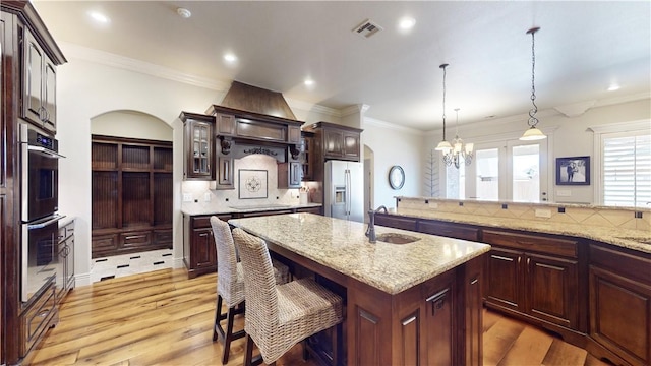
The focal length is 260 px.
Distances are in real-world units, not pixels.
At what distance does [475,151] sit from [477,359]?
6.37 meters

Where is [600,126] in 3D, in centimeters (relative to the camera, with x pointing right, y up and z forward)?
(534, 110, 504)

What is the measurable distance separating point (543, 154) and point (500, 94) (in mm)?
2140

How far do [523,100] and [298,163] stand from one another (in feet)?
15.2

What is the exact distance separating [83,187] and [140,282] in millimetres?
1441

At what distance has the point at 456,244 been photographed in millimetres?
1752

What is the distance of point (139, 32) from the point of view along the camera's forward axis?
116 inches

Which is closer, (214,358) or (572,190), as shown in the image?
(214,358)

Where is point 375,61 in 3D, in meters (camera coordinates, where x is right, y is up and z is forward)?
(0.70, 1.70, 3.63)

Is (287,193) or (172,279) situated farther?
(287,193)

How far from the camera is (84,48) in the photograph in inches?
130

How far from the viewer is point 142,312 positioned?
265cm

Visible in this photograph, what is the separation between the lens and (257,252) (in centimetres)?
134

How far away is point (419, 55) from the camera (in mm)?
3439

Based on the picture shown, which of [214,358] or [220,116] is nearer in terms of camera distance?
[214,358]

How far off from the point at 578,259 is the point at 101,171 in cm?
685

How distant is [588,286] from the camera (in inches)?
81.9

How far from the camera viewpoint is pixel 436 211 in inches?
138

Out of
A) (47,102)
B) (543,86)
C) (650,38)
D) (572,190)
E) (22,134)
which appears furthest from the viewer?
(572,190)

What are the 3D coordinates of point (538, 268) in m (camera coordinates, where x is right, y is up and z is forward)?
(1.90, -0.76, 2.31)

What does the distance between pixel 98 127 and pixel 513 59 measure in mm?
6894

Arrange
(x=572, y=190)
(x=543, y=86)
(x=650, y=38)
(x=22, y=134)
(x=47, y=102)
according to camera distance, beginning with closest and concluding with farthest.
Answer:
(x=22, y=134)
(x=47, y=102)
(x=650, y=38)
(x=543, y=86)
(x=572, y=190)

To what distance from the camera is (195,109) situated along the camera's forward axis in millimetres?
4215
